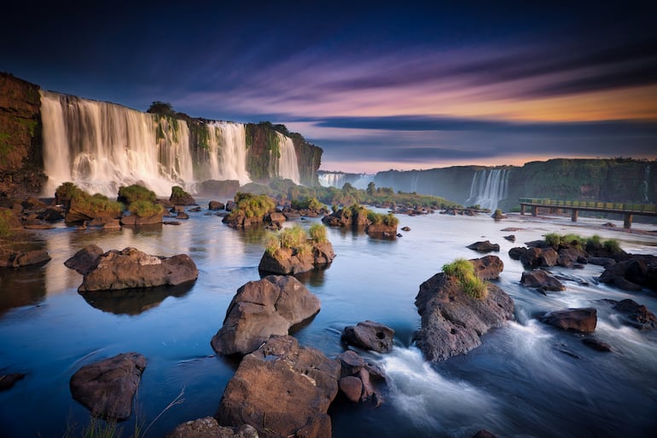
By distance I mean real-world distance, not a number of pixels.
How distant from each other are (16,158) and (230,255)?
47671 mm

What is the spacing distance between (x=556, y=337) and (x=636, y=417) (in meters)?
3.74

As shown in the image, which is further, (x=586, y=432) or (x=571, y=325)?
(x=571, y=325)

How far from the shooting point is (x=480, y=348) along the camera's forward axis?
31.8ft

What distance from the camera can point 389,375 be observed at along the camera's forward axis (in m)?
8.10

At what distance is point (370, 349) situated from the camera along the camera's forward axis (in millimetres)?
9461

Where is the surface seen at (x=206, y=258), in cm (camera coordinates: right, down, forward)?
(-776, 253, 2044)

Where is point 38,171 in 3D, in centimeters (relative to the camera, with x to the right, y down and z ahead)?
(-4407, -720, 4872)

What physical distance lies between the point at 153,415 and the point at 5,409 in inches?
118

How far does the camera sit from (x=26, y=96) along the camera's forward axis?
153 feet

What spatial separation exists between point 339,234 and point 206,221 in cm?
1592

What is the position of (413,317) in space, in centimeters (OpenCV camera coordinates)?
(331, 385, 1250)

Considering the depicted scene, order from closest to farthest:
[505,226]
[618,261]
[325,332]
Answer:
[325,332]
[618,261]
[505,226]

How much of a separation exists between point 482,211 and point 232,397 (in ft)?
263

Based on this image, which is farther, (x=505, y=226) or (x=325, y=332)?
(x=505, y=226)

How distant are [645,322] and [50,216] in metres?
43.0

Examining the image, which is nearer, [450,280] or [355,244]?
[450,280]

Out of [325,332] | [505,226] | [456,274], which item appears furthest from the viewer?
[505,226]

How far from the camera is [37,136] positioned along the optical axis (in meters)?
49.2

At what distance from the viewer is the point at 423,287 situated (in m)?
14.0

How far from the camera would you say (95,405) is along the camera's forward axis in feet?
20.4

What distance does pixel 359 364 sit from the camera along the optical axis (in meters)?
7.61

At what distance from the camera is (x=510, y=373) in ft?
28.2
